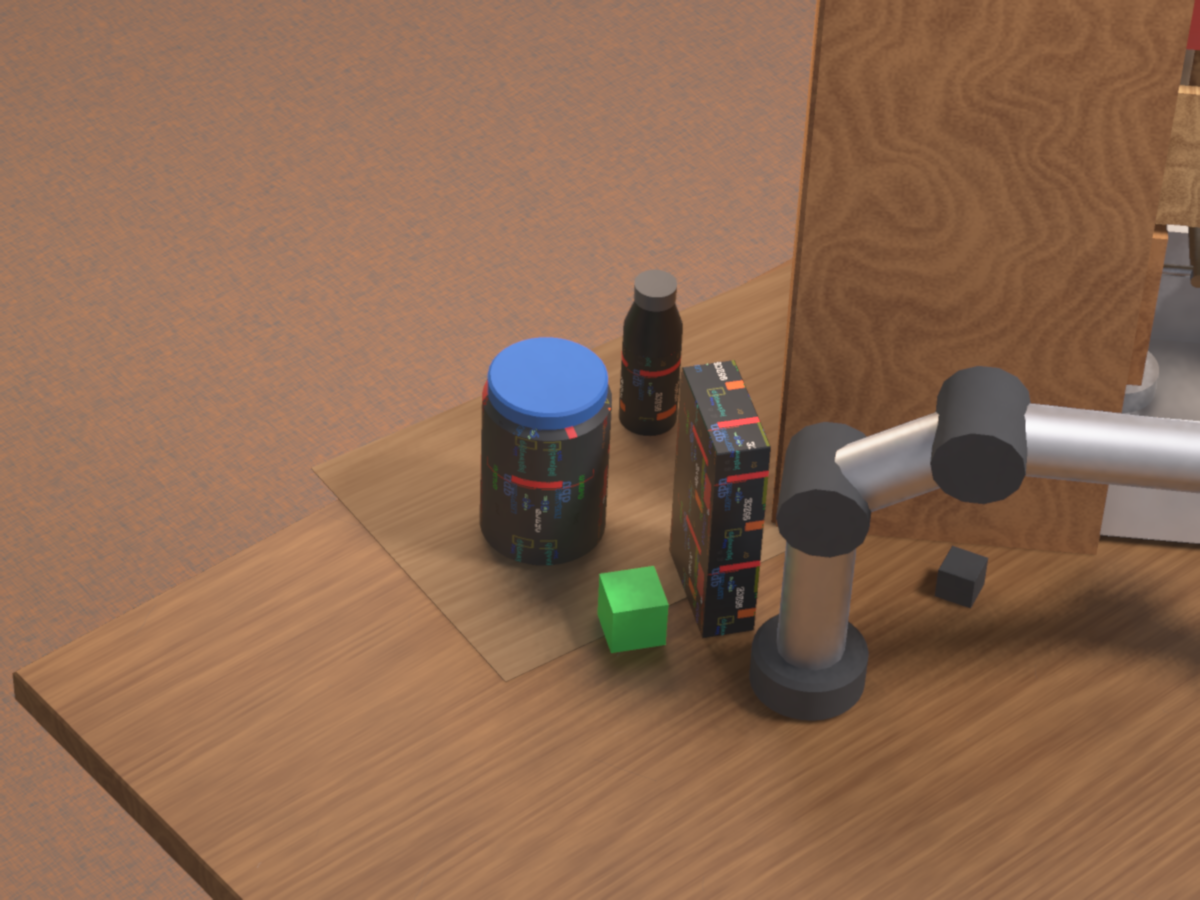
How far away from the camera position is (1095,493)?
99.66 inches

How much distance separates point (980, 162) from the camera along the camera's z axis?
235.0 centimetres

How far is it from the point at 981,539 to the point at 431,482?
15.26 inches

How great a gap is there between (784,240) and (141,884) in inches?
45.45

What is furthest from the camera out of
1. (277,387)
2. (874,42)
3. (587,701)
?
(277,387)

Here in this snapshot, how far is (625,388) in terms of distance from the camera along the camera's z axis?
262.5cm

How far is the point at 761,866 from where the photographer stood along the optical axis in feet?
7.704

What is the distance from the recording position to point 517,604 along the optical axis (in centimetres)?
251.3

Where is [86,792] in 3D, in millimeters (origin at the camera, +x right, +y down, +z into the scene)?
(-485, 324, 3484)

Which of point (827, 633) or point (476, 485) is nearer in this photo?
point (827, 633)

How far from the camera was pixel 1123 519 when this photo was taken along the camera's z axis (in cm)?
256.3

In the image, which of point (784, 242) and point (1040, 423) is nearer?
point (1040, 423)

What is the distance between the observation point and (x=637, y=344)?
2589mm

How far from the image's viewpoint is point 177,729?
241.7 cm

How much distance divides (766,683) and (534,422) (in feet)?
0.759

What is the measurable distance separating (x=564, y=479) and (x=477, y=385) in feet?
4.782

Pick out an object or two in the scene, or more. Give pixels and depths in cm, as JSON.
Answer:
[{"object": "block", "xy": [632, 609], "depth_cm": 245.9}, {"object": "cube", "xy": [961, 577], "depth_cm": 251.2}]

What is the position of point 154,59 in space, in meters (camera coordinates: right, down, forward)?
(-0.524, -0.459, 4.338)
